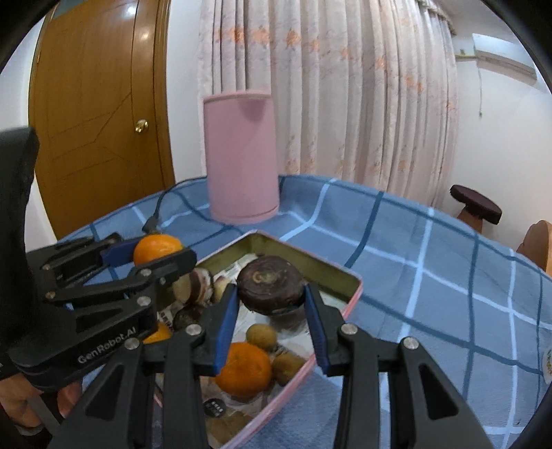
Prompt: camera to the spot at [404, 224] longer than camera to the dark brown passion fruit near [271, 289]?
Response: yes

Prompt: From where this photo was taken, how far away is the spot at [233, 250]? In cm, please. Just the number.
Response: 25.0

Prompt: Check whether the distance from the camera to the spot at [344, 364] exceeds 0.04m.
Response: yes

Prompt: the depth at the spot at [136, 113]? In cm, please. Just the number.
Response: 72.4

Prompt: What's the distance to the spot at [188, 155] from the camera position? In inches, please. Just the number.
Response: 37.3

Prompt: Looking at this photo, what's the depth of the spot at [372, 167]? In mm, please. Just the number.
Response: 1214

